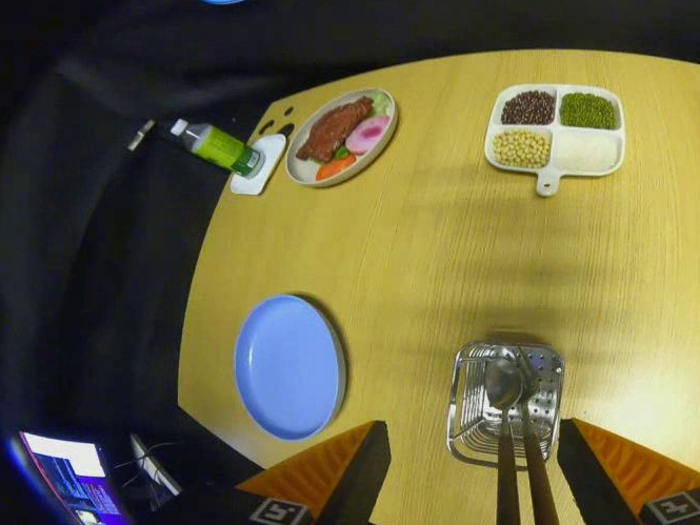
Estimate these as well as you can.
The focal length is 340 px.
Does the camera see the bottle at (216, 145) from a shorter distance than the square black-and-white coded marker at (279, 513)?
no

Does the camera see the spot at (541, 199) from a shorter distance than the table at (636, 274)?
no

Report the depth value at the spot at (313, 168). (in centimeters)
The camera is 54.1 cm from the spot at (313, 168).

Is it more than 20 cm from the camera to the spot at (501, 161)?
yes

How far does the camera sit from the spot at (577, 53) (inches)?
It's about 13.9 in away.

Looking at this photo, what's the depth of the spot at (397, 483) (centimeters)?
30.2 cm or so.

